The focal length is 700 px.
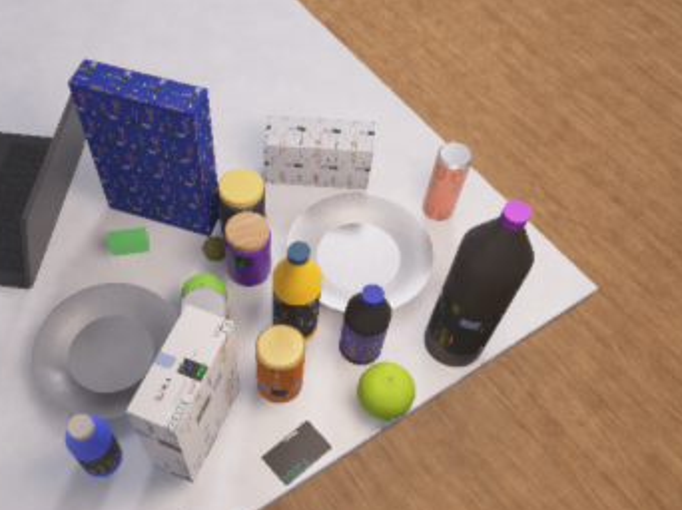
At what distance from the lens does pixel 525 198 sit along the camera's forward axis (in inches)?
94.16

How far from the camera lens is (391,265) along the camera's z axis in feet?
3.663

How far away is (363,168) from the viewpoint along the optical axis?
1.159 metres

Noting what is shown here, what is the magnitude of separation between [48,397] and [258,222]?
389mm

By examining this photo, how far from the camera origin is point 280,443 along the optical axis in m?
0.939

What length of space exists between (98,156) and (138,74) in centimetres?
16.3

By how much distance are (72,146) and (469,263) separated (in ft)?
2.169

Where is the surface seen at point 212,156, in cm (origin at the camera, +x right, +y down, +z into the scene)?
(-19.0, -14.5, 102.4)

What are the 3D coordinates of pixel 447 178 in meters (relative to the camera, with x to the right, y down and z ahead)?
(0.157, -0.114, 1.088)

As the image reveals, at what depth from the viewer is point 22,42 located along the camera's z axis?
4.435 feet

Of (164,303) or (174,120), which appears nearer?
(174,120)

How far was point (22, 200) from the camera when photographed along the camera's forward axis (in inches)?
44.15

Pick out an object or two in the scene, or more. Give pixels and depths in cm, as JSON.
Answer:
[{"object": "card", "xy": [296, 453], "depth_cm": 93.3}, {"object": "block", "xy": [128, 242], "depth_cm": 106.7}, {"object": "box", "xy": [188, 393], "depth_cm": 75.8}, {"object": "bottle", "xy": [365, 325], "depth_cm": 92.7}]

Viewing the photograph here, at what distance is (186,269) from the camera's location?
1086 millimetres

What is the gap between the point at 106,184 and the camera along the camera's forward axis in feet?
3.561

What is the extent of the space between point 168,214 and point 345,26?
1.918 meters
